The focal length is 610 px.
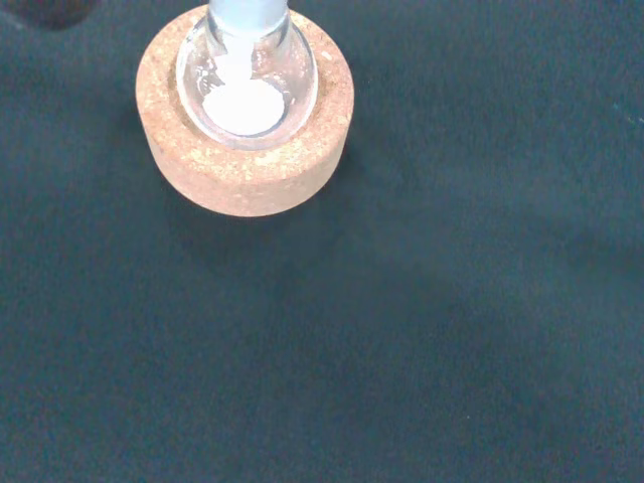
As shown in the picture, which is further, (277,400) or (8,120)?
(8,120)

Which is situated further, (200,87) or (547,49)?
(547,49)

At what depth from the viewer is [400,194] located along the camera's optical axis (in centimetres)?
25.1

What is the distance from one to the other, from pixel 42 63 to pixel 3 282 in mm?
93

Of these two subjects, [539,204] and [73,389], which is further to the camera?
[539,204]

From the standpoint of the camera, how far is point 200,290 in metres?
0.227

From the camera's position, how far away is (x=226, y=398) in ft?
0.705

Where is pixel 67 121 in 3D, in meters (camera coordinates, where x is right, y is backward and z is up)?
(-0.101, -0.245, 0.048)

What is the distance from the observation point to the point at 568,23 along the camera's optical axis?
292 millimetres

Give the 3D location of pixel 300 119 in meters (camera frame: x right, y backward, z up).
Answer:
(-0.009, -0.224, 0.045)

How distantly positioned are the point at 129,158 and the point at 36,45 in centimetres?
6.5

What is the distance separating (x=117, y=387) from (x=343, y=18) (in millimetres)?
183

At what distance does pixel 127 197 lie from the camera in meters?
0.236

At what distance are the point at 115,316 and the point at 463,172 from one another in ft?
0.488

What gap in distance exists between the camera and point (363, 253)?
0.240 metres

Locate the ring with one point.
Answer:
[244,166]

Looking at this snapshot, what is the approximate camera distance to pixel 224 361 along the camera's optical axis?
219mm

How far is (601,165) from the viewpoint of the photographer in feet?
0.874
